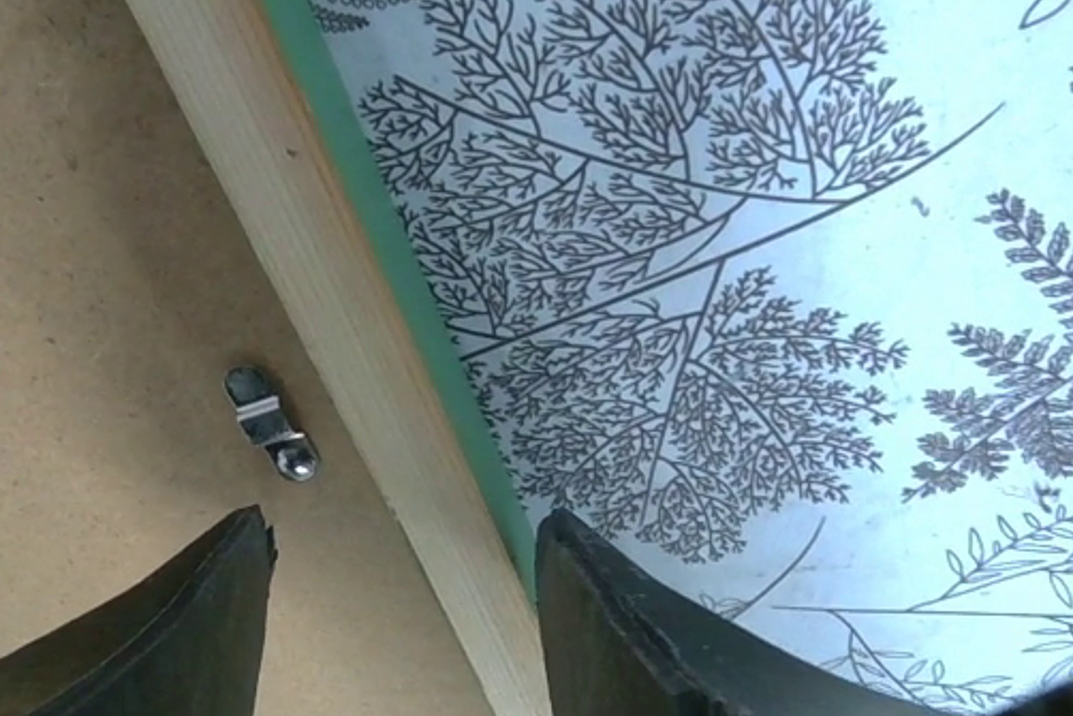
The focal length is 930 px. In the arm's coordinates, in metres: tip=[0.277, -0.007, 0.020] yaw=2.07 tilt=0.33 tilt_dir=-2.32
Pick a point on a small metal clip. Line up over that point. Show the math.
Small metal clip: pixel (266, 426)
Spot straight below the gripper: (403, 508)
Error right in the image: about -0.023 m
Error up in the image: about 0.012 m
Image right, in the arm's axes = (cos(yaw), sin(yaw)) = (cos(2.07), sin(2.07)) = (-0.479, 0.878)
Image up, in the arm's axes = (-sin(yaw), cos(yaw)) = (-0.878, -0.479)
Move = error right * image right + error up * image up = -0.023 * (-0.479, 0.878) + 0.012 * (-0.878, -0.479) = (0.000, -0.026) m
Goal = tip + move = (0.277, -0.007) + (0.000, -0.026) = (0.277, -0.033) m
Length of the move = sqrt(0.000^2 + (-0.026)^2) = 0.026 m
Lined up to begin with (within 0.02 m)? 0.026 >= 0.02, so no
